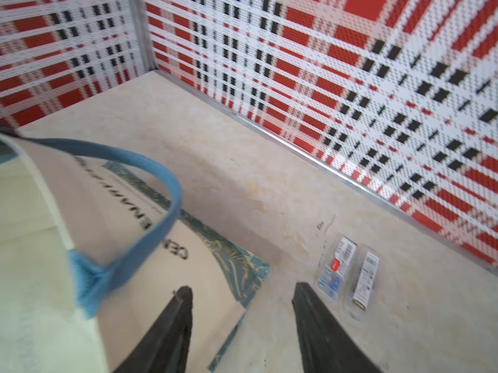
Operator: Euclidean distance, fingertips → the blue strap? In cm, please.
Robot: Approx. 9.3 centimeters
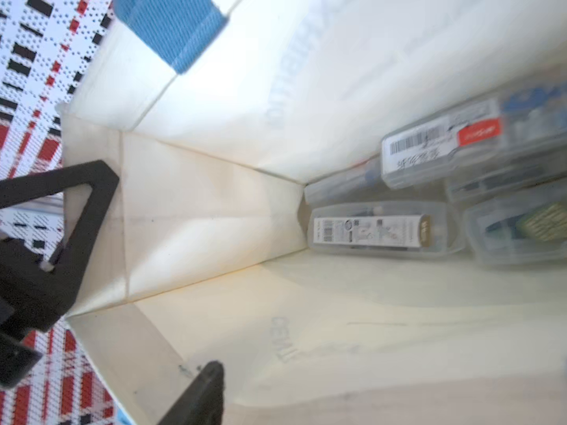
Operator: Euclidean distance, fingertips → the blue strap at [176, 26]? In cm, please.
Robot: Approx. 15.4 centimeters
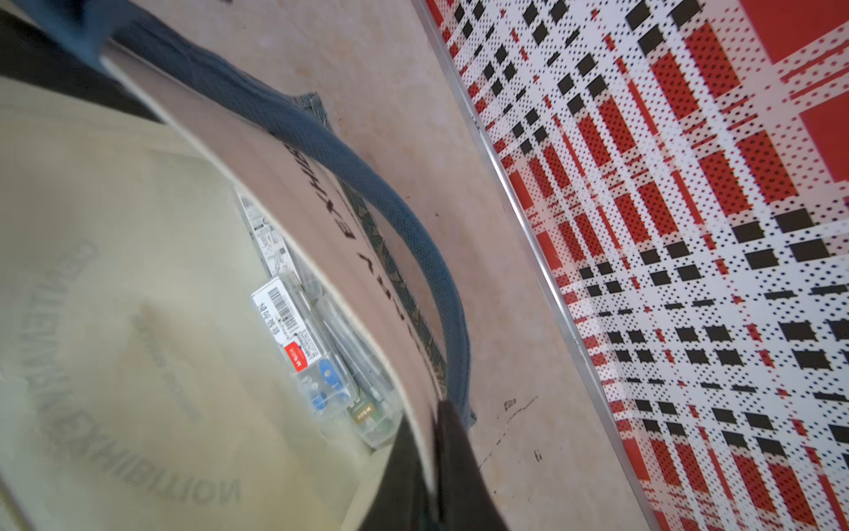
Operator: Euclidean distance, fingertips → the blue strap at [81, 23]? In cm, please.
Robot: Approx. 13.8 centimeters
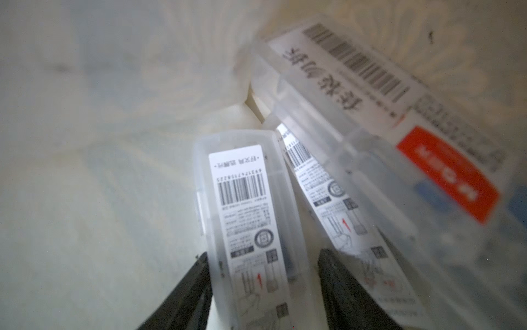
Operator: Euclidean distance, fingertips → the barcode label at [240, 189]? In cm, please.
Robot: Approx. 4.1 centimeters
